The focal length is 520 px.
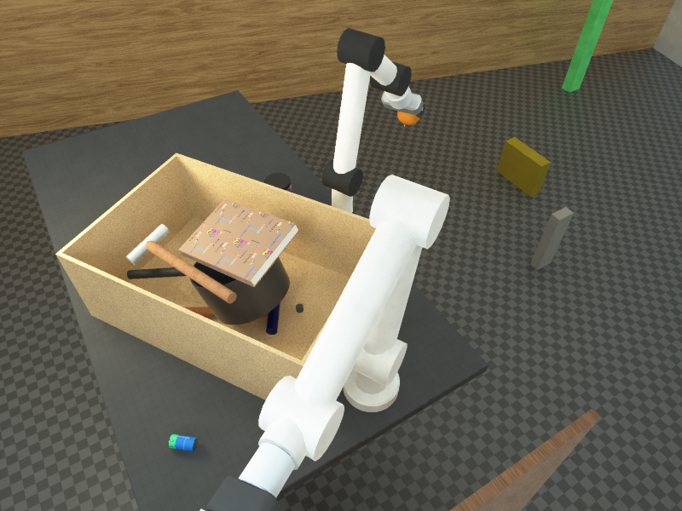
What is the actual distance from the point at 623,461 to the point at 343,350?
1.57 metres

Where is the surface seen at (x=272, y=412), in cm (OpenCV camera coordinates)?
(-10.4, 23.8, 78.0)

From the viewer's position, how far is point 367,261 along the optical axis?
0.81 meters

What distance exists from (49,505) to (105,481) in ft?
0.59

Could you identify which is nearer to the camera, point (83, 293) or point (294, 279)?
point (83, 293)

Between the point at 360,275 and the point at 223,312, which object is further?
the point at 223,312

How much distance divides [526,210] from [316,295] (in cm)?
181.6

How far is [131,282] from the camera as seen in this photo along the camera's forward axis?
4.334 feet

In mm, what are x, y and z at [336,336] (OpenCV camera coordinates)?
(-7, 125, 794)

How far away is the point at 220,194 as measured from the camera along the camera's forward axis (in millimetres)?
1355

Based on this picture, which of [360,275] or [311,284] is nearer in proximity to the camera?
[360,275]

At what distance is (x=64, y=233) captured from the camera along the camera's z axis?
1.44 m

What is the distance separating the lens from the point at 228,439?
104.8 centimetres

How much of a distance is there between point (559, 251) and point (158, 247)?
2.03 meters

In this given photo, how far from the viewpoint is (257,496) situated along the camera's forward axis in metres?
0.69

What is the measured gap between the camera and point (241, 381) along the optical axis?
109.6 centimetres

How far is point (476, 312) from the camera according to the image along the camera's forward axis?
2.28 meters
